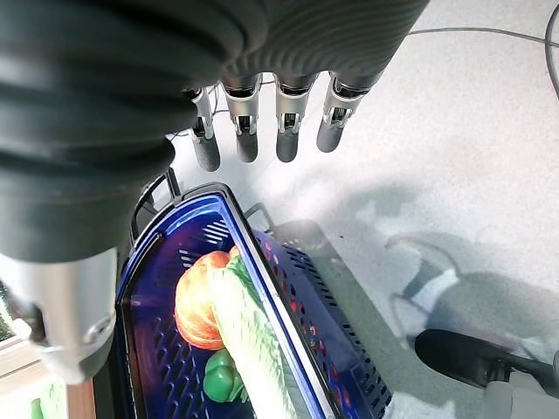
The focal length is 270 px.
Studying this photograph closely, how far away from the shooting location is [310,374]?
0.845 feet

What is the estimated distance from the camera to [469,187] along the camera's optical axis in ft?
1.82

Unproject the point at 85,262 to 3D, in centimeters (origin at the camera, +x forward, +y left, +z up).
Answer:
(6.1, 3.9, -0.8)

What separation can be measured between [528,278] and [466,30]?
1.808 feet

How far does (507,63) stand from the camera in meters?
0.57

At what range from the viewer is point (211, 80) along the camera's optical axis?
0.07m

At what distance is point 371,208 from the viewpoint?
648 millimetres

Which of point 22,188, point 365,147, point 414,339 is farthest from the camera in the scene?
point 365,147

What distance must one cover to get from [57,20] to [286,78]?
0.305 ft

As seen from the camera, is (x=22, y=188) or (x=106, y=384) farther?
(x=106, y=384)

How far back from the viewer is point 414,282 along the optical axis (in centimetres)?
56.6

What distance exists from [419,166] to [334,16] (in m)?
0.64

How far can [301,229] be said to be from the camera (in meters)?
0.73

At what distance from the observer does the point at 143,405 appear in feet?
1.35

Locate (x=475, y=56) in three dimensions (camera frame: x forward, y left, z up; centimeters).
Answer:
(60.5, -45.5, 36.8)

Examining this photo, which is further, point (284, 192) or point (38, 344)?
point (284, 192)

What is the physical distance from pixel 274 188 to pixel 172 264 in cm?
39.9

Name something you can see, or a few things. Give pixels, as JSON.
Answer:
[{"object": "basket", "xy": [287, 287]}]
